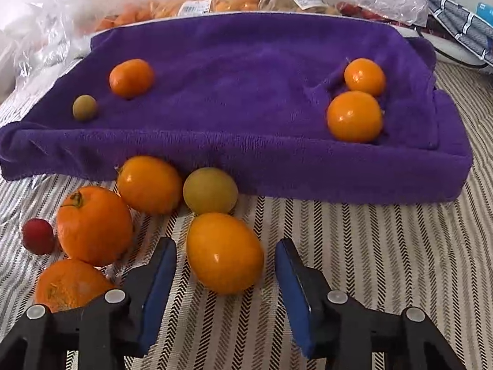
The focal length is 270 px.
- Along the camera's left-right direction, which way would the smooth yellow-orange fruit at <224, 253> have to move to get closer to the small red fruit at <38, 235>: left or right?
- left
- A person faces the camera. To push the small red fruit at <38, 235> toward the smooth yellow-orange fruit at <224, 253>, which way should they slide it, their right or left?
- left
